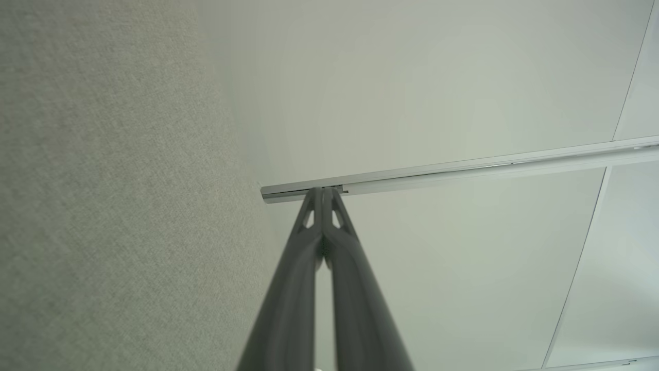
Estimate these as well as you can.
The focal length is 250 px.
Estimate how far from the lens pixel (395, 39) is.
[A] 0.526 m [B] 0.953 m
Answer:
[A] 0.526 m
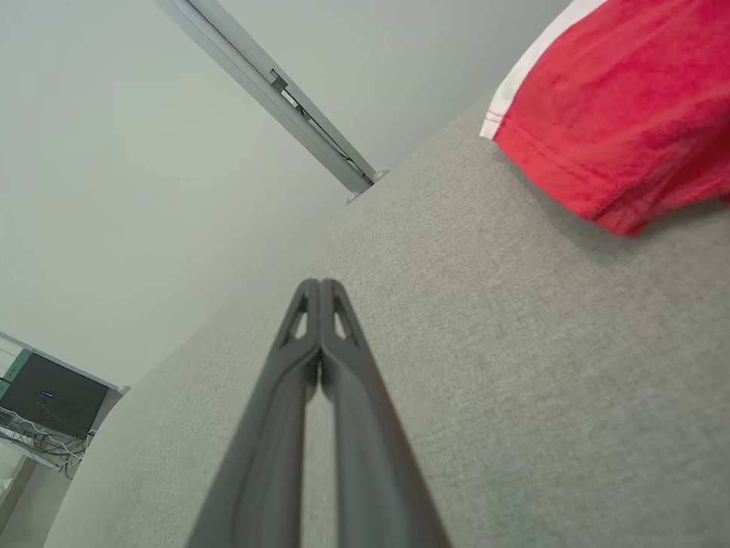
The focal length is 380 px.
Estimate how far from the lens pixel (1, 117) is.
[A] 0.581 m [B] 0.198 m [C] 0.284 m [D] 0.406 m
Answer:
[A] 0.581 m
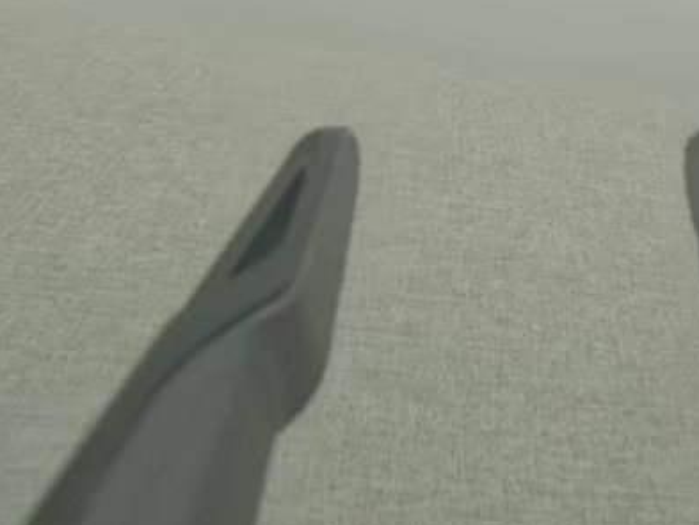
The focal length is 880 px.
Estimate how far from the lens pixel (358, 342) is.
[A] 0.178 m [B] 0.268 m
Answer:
[B] 0.268 m
